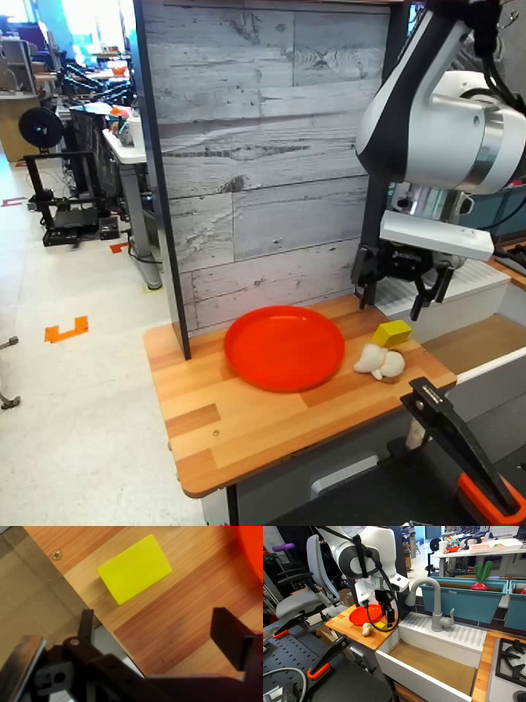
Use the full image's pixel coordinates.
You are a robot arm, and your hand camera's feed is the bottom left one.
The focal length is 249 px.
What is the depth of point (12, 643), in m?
0.285
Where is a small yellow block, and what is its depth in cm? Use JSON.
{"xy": [135, 570], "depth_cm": 14.8}
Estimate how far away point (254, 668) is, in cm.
9.2
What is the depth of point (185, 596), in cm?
19.2
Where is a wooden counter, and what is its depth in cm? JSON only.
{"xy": [180, 623], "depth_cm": 19.6}
